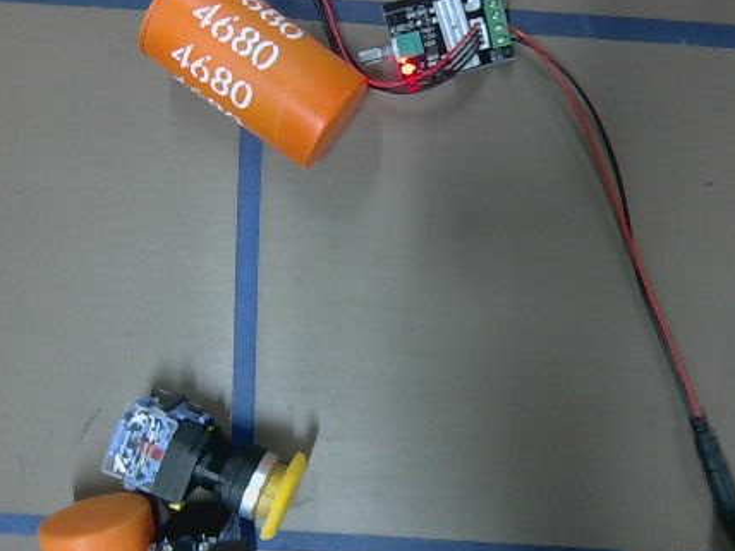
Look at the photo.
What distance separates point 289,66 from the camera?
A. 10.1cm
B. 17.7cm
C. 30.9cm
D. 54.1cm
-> C.
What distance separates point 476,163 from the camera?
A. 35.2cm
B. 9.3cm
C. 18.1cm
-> A.
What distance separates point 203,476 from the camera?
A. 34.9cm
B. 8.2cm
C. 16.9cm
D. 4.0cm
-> A.
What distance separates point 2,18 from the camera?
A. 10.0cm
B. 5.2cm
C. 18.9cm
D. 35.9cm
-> D.
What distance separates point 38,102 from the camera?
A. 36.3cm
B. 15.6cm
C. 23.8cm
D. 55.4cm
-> A.
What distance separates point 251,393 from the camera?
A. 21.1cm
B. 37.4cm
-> B.
